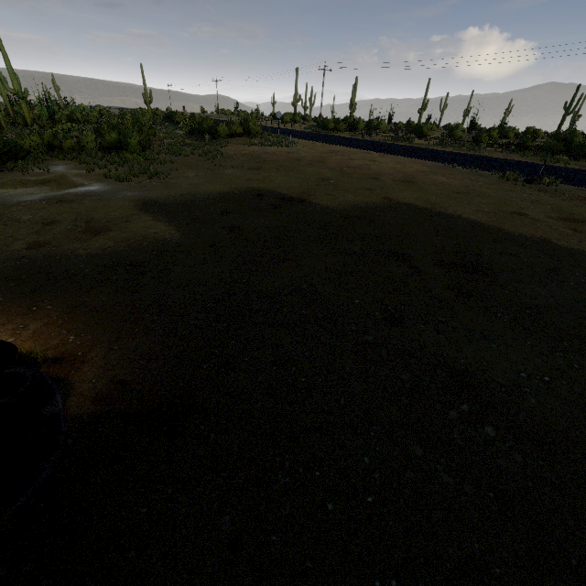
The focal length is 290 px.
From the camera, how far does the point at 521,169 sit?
19156 mm

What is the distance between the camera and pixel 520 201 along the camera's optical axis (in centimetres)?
1254

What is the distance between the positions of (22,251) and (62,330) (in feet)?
13.9

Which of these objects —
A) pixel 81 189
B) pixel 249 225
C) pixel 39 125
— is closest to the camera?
pixel 249 225

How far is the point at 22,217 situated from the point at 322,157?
18.1 metres

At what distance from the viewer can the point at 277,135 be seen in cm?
3028

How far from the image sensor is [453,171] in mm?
18047

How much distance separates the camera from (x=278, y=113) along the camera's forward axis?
1218 inches

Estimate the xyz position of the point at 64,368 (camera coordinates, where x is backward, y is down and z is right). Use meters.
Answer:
(-3.84, 0.99, -2.99)

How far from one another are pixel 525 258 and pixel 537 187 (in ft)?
35.4

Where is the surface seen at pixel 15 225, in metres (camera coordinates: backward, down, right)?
(-8.52, -1.96, -8.08)

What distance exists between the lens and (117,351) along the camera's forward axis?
4160 millimetres

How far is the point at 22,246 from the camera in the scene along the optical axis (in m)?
7.27

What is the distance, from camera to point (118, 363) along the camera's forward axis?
396cm

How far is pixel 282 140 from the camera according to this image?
28109 millimetres

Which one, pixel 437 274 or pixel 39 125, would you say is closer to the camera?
pixel 437 274

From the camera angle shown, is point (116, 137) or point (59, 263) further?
point (116, 137)

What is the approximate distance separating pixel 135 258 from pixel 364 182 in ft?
39.5

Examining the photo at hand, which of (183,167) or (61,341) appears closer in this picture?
(61,341)

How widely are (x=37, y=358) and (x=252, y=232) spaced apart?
5865 millimetres

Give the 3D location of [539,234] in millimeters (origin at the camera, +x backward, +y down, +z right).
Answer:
(-9266, -1839, 7803)

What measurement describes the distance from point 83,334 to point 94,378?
1.09 metres

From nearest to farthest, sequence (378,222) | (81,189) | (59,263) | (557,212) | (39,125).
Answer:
(59,263) < (378,222) < (557,212) < (81,189) < (39,125)
